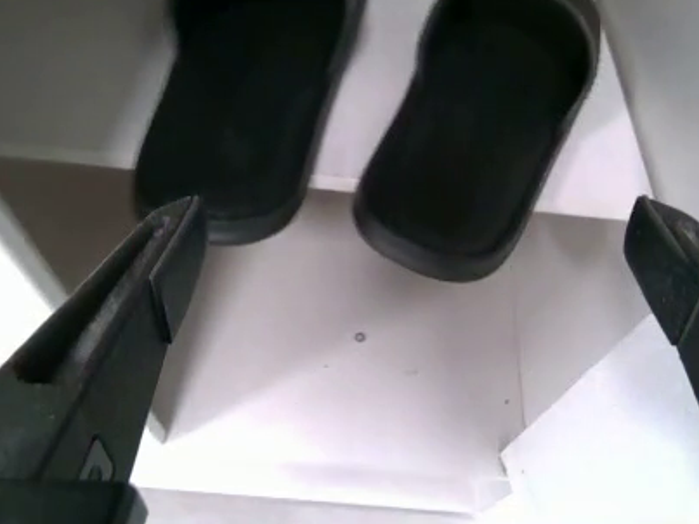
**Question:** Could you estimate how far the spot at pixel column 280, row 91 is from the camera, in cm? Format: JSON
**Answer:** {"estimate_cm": 25.3}

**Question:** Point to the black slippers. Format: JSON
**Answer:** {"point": [470, 132]}

